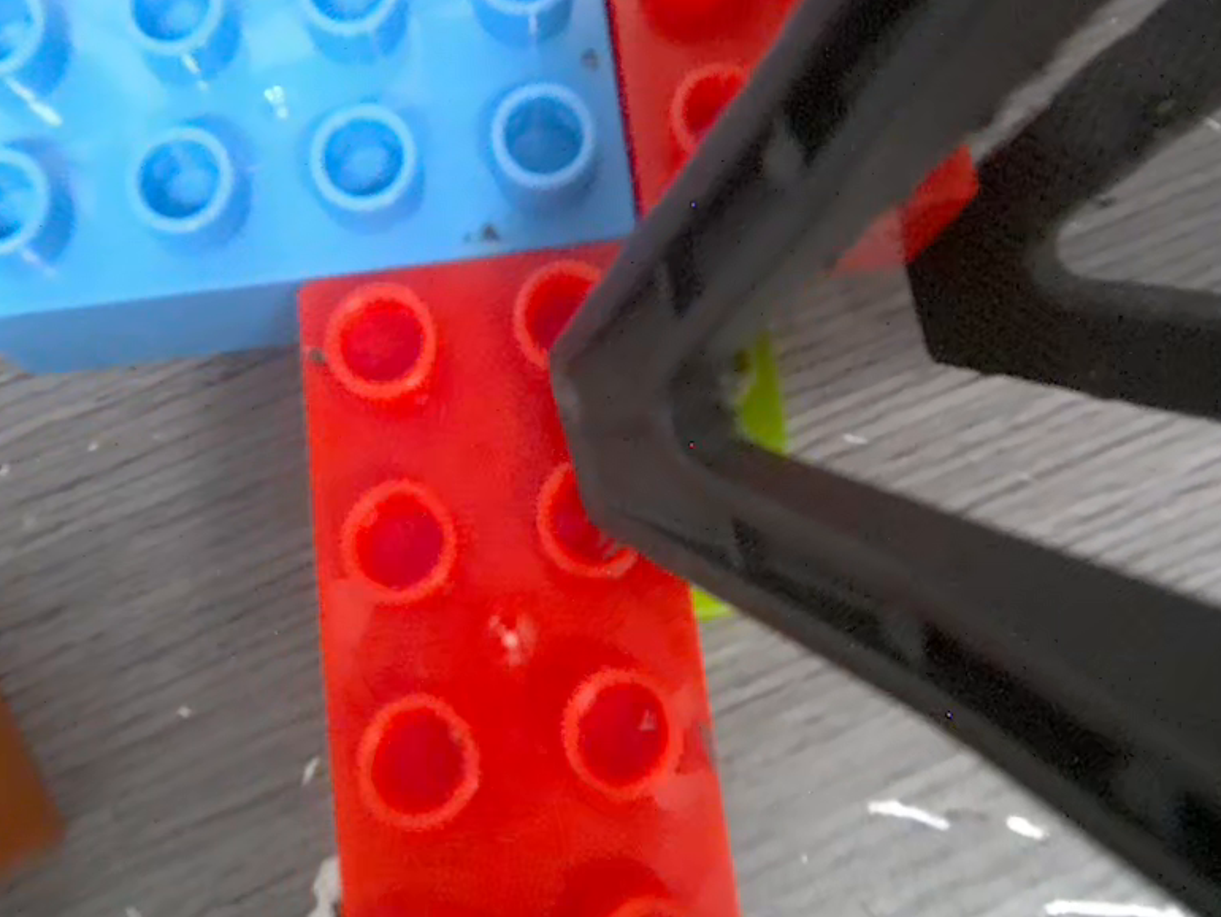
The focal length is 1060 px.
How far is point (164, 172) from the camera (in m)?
0.097
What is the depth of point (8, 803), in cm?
11.0
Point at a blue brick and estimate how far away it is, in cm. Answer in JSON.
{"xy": [233, 129], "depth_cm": 9.8}
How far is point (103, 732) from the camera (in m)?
0.121
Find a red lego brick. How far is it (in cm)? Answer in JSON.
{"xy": [528, 809], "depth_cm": 8.3}
